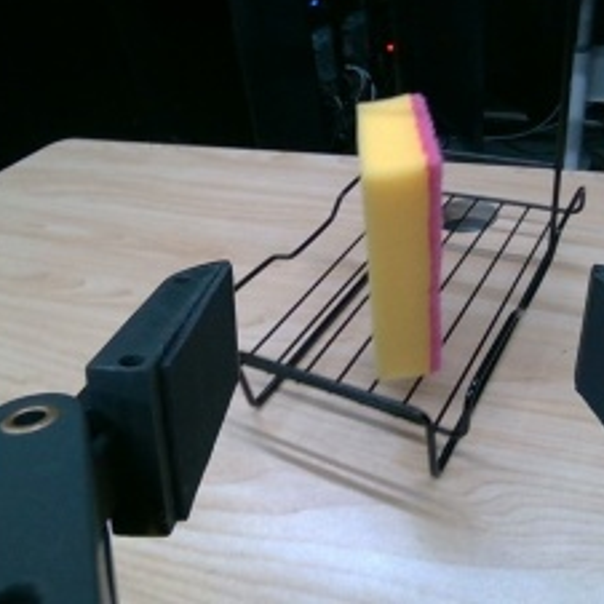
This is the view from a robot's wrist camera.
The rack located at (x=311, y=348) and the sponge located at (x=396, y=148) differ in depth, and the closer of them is the sponge.
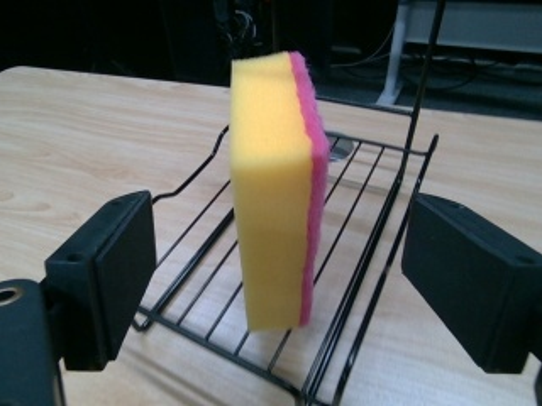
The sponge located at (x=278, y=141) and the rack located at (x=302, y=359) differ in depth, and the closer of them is the sponge.
